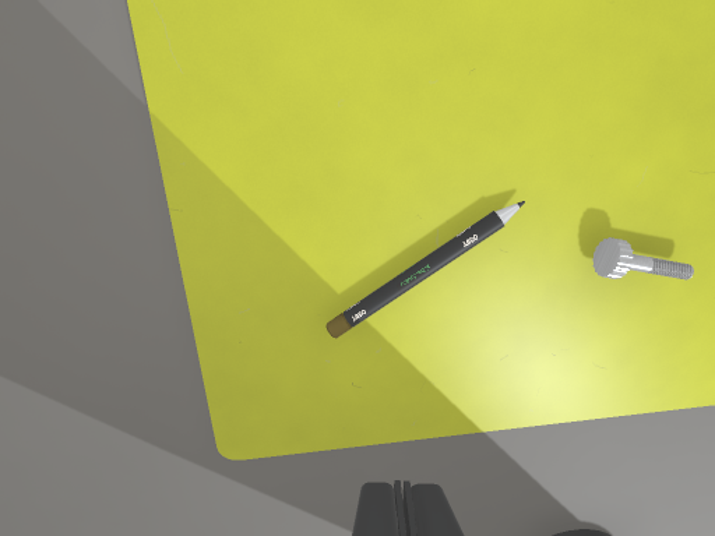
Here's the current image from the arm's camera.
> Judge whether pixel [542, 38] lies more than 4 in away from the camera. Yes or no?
yes
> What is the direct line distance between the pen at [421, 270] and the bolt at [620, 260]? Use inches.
around 3.6 in
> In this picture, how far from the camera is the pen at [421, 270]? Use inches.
around 9.2 in
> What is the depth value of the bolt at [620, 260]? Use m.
around 0.231 m
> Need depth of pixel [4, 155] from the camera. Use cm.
around 19.9 cm
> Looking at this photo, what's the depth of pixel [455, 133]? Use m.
around 0.216 m
